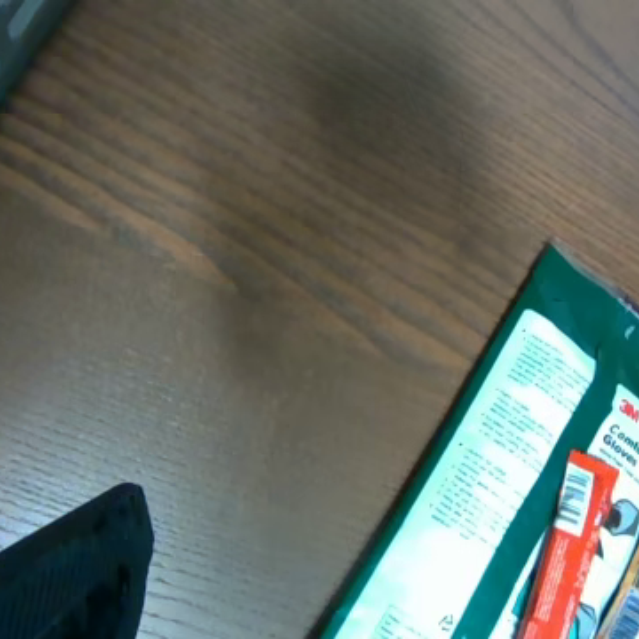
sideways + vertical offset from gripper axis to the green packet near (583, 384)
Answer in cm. The sideways and vertical offset from the gripper's axis to the green packet near (583, 384) is 9.5 cm to the right and 9.5 cm down.
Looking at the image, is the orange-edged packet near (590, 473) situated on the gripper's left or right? Should be right.
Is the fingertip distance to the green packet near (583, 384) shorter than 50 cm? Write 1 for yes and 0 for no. 1
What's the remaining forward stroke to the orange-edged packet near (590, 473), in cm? Approximately 16.6 cm.
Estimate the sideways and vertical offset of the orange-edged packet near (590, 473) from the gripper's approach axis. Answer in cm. Move the gripper 9.7 cm to the right and 13.3 cm down.
